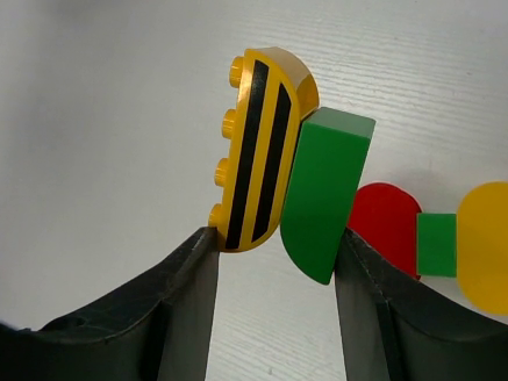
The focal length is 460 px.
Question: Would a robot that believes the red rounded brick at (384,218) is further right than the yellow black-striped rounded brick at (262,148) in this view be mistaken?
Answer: No

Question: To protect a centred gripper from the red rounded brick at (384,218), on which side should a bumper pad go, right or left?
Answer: Right

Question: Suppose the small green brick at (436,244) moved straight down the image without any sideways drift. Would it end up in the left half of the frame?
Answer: No

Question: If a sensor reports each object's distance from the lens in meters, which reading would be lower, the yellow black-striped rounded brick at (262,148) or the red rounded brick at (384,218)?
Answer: The yellow black-striped rounded brick

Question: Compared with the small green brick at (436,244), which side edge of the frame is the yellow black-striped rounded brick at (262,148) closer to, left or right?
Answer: Left

